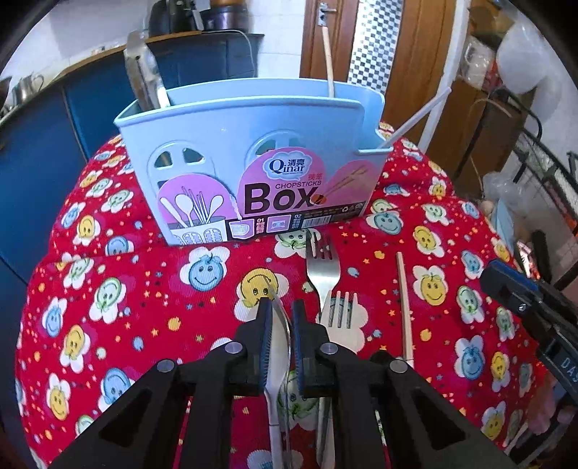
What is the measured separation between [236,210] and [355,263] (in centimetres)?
9.6

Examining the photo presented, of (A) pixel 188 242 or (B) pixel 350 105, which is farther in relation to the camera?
(A) pixel 188 242

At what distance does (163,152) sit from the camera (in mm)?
104

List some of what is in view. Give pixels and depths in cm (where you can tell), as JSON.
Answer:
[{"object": "light-blue utensil box", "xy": [252, 158], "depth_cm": 12.1}, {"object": "white stick", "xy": [415, 119]}, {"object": "loose chopstick", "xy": [404, 307], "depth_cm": 13.8}, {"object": "red smiley tablecloth", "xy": [108, 288], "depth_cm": 13.5}, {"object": "steel fork", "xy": [323, 267], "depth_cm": 15.3}, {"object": "pale fork", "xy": [343, 318], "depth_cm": 13.3}]

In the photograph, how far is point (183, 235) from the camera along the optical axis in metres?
0.158

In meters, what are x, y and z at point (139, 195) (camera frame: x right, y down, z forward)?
(-0.155, -0.056, 0.199)

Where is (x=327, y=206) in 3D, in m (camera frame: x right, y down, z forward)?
(0.034, -0.033, 0.173)

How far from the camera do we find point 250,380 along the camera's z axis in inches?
2.64

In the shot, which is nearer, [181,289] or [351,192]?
[181,289]

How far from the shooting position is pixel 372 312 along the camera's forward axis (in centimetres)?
13.9

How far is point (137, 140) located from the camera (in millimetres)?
93

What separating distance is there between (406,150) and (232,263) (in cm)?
32.4

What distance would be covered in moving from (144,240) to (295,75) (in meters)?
1.464

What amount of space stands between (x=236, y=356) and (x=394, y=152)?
0.332 meters

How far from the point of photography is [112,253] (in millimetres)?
173

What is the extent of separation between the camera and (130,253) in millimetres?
162

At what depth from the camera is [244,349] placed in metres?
0.077

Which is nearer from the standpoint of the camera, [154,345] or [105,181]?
[154,345]
